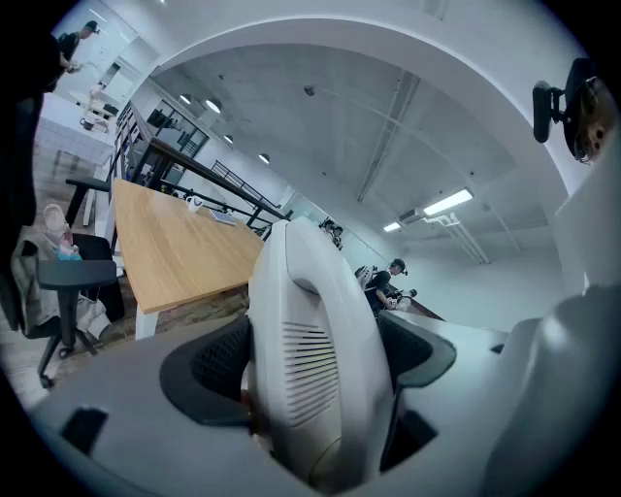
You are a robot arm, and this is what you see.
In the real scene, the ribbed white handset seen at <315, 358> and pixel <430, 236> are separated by 504 centimeters, point to point.
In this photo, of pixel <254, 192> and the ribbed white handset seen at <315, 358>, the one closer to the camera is the ribbed white handset seen at <315, 358>.
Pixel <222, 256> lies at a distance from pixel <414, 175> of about 361 centimeters.
